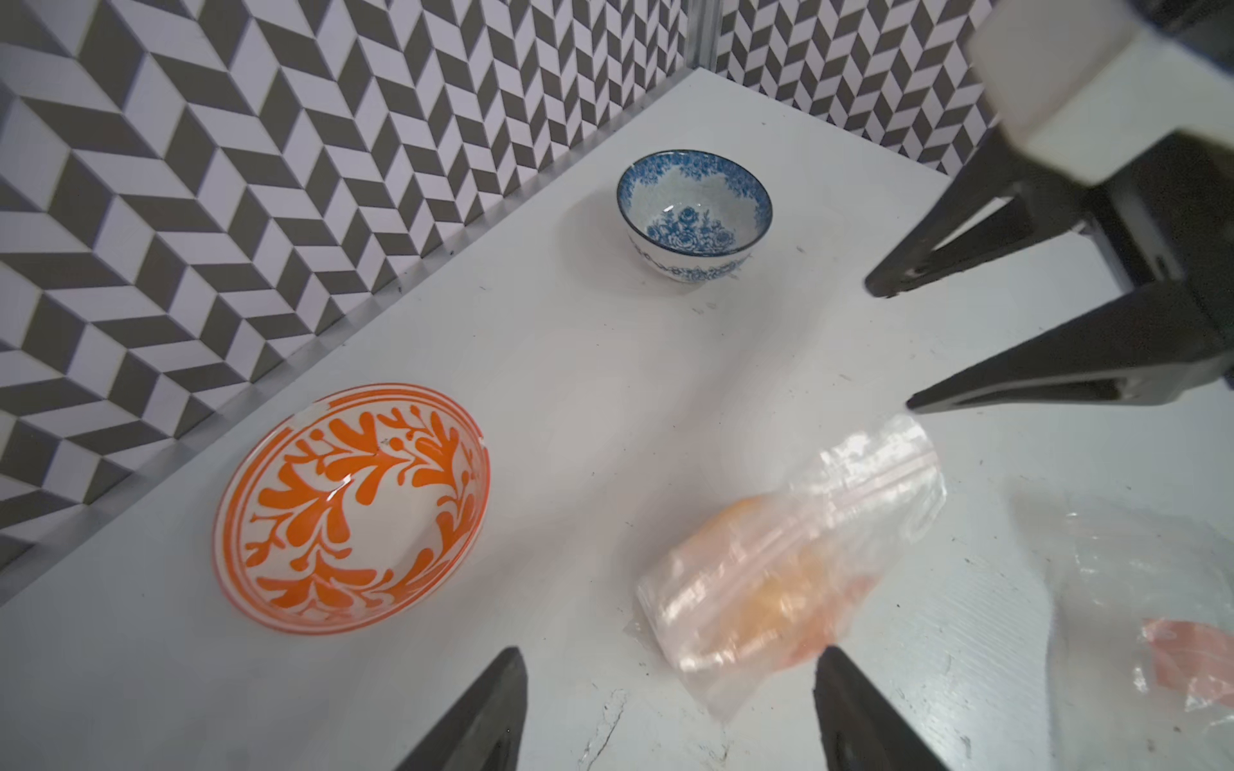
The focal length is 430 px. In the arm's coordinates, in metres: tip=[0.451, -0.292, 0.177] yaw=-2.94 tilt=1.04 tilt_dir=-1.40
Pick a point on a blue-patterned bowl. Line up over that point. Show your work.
Blue-patterned bowl: at (694, 212)
Spot straight below the gripper: (627, 677)
Gap right in the picture ~ 0.054 m
Gap up in the picture ~ 0.331 m
Picture right, in the arm's axes = (cos(yaw), sin(yaw)) = (cos(-2.94), sin(-2.94)) = (-0.980, -0.200)
Picture up, in the arm's axes = (-sin(yaw), cos(yaw)) = (0.200, -0.980)
Move = gap right * picture right + gap up * picture up = 0.054 * (-0.980, -0.200) + 0.331 * (0.200, -0.980) = (0.013, -0.335) m
New position = tip + move = (0.451, -0.292) + (0.013, -0.335) = (0.464, -0.627) m
Length of the move = sqrt(0.013**2 + (-0.335)**2) = 0.335 m
Lined up already (within 0.02 m)? 0.335 >= 0.02, so no
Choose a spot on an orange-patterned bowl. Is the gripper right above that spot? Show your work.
Orange-patterned bowl: at (354, 506)
Spot straight below the gripper: (627, 677)
Gap right in the picture ~ -0.160 m
Gap up in the picture ~ 0.080 m
Picture right, in the arm's axes = (cos(yaw), sin(yaw)) = (cos(-2.94), sin(-2.94)) = (-0.980, -0.200)
Picture up, in the arm's axes = (-sin(yaw), cos(yaw)) = (0.200, -0.980)
Move = gap right * picture right + gap up * picture up = -0.160 * (-0.980, -0.200) + 0.080 * (0.200, -0.980) = (0.173, -0.046) m
New position = tip + move = (0.451, -0.292) + (0.173, -0.046) = (0.624, -0.338) m
Length of the move = sqrt(0.173**2 + (-0.046)**2) = 0.179 m
Lined up (within 0.02 m)? 0.179 >= 0.02, so no
